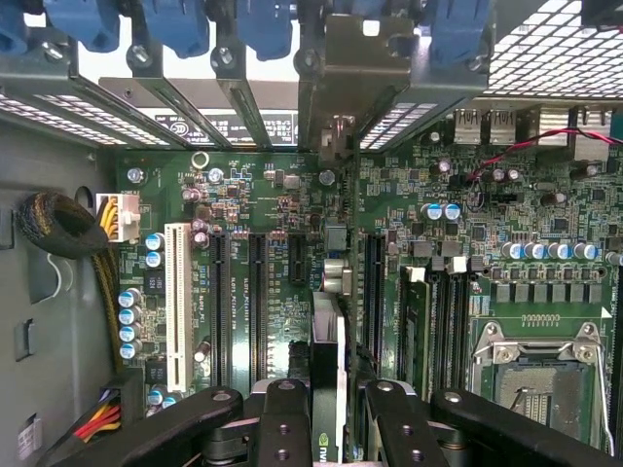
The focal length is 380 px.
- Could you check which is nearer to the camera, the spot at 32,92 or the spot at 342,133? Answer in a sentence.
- It's the spot at 32,92.
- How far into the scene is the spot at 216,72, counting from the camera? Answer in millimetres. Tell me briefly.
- Depth: 94 millimeters.
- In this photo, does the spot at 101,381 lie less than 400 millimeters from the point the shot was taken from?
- Yes.
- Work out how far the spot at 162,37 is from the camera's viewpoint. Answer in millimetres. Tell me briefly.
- Roughly 83 millimeters.
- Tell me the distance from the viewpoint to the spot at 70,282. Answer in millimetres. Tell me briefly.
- 163 millimeters or so.
